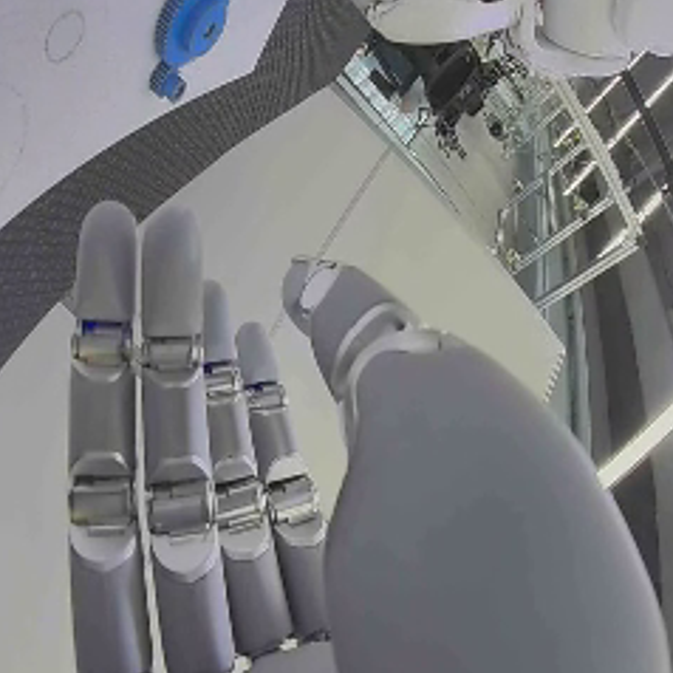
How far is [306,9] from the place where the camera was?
400 mm

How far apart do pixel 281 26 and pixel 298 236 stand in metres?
0.910

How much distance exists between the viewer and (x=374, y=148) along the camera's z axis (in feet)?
4.499

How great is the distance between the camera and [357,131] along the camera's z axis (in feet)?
4.461

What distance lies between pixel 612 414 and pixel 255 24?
279.8cm

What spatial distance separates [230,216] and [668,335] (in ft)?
8.885

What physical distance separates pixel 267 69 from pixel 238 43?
0.395ft

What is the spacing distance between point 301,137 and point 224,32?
1.069m

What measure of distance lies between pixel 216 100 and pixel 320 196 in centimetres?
94.8

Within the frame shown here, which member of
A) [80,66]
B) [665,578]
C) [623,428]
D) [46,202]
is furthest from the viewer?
[623,428]

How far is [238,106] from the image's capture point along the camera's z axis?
45.6 centimetres

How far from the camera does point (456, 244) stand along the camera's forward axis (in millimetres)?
1322

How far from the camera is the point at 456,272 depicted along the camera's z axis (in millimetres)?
1312

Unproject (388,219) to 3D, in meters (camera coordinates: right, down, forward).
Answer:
(0.178, -0.331, 1.324)

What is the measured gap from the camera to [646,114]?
0.571 meters

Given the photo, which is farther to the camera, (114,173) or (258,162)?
(258,162)

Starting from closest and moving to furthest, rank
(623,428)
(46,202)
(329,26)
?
(46,202), (329,26), (623,428)

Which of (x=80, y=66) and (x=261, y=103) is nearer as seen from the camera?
(x=80, y=66)

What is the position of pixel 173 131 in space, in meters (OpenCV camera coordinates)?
(-0.162, -0.167, 0.354)

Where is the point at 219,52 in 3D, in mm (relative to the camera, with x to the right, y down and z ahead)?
(-107, -209, 314)

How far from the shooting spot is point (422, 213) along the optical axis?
1.329 metres

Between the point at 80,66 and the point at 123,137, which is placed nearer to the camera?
the point at 80,66

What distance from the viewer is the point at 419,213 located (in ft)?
4.361
